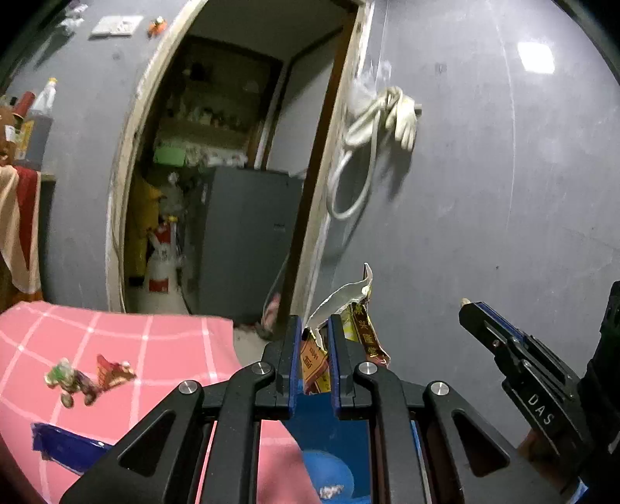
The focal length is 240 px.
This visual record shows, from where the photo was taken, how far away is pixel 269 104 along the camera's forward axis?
168.4 cm

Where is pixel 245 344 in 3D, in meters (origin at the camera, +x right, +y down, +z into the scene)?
(-0.341, 0.430, 1.145)

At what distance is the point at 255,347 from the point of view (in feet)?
3.738

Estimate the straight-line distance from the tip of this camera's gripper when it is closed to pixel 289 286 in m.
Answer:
0.880

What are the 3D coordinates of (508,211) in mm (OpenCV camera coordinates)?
(510, -129, 449)

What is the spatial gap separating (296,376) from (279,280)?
1.200 meters

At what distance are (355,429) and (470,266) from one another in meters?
0.502

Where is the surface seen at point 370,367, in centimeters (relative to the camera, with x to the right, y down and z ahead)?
(2.0, 3.6, 7.4)

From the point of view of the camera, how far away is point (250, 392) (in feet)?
0.201

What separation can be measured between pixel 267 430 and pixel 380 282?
66.7 centimetres

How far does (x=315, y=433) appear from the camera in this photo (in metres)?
0.450

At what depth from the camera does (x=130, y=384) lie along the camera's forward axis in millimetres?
201

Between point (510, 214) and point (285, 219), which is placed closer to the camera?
point (510, 214)

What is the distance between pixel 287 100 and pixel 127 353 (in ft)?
6.289

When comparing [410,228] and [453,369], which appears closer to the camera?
[453,369]

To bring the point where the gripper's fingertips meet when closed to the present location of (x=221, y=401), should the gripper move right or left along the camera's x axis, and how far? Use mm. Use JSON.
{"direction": "left", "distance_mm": 27}

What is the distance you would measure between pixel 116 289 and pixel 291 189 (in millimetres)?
954

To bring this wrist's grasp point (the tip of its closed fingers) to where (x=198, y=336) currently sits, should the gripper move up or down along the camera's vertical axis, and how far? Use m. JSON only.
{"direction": "down", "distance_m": 0.084}

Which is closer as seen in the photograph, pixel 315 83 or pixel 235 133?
pixel 315 83

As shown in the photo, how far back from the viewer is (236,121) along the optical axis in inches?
66.00

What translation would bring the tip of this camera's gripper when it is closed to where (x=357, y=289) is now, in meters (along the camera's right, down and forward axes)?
(0.027, -0.018, 0.006)

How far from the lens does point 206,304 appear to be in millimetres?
1094

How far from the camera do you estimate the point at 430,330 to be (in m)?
0.626

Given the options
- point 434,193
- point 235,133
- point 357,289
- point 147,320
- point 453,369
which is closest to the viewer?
point 357,289

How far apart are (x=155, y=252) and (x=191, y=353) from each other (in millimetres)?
1351

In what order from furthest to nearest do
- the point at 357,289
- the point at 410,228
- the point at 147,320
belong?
1. the point at 410,228
2. the point at 147,320
3. the point at 357,289

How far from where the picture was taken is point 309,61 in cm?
133.3
